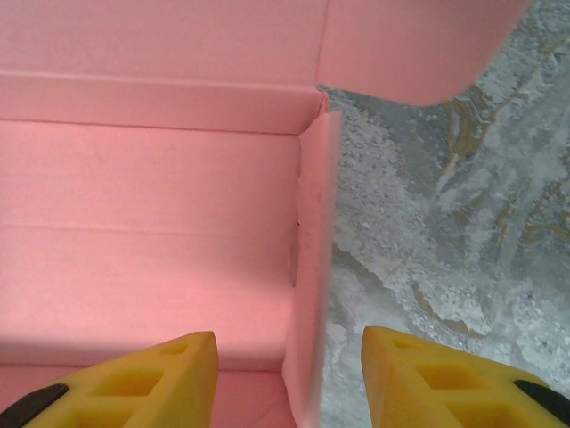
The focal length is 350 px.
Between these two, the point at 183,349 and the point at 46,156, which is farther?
the point at 46,156

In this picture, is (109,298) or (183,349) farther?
(109,298)

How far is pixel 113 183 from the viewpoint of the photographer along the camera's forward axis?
0.459 ft

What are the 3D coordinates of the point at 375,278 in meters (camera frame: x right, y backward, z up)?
(0.038, -0.147, -0.027)

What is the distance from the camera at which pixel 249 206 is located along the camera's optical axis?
0.470ft

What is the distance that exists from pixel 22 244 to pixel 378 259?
0.482 ft

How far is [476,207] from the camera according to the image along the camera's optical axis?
147mm

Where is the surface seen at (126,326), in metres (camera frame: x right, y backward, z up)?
(-0.066, -0.144, -0.047)

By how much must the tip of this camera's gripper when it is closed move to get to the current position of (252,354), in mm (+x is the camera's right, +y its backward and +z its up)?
(-15, -54, -24)

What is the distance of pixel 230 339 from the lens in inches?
5.76

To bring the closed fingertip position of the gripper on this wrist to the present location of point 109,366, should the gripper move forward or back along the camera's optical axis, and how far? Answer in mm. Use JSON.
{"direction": "back", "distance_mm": 21}

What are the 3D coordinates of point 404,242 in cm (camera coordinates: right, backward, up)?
(5.0, -14.7, -1.2)

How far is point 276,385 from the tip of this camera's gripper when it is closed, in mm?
59

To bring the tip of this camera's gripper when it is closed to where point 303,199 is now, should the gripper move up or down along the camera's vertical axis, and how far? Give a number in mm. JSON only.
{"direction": "up", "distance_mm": 41}

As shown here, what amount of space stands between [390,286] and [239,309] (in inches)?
2.55

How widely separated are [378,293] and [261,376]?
0.060 metres

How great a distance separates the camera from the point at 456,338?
0.492 ft

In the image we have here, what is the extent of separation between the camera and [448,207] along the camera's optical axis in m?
0.146

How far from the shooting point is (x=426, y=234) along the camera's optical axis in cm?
14.7

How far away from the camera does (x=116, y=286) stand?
14.3 cm

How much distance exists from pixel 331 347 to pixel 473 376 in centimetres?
8.7

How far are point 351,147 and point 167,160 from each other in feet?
0.246

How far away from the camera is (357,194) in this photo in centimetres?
14.5

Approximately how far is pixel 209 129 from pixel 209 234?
4.2 cm

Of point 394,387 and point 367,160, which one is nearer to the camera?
point 394,387
